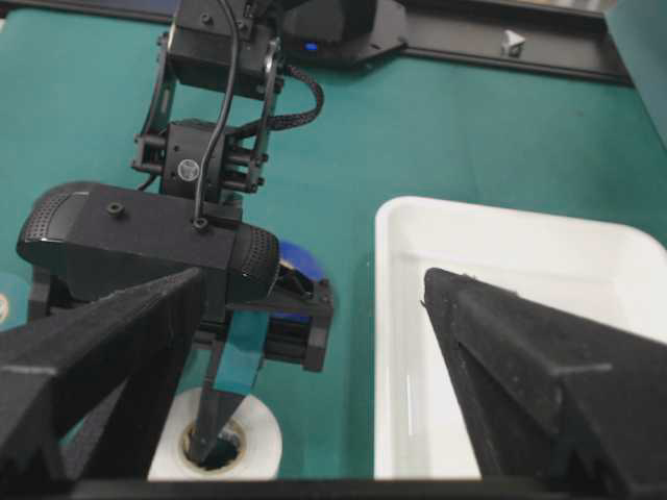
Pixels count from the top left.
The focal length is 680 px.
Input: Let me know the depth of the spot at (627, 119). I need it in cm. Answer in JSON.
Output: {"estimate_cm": 71.2}
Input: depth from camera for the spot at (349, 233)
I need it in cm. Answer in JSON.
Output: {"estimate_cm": 52.3}
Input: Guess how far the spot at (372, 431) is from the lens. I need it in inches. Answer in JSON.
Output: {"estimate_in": 15.8}
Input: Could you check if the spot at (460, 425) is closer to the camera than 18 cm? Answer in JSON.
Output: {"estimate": false}
